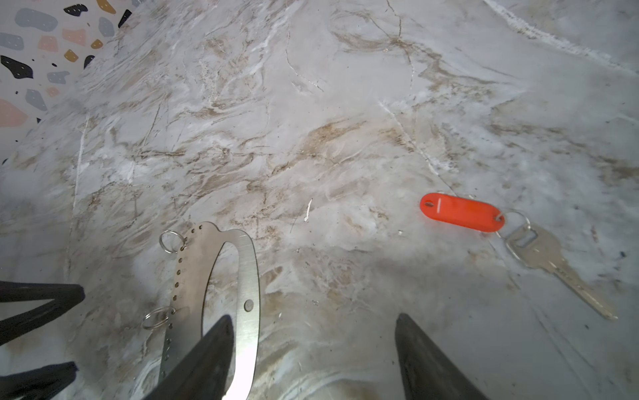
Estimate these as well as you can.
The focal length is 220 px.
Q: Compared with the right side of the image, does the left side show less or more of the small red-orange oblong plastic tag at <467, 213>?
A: Less.
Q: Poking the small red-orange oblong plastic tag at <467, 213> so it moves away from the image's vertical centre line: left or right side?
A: Left.
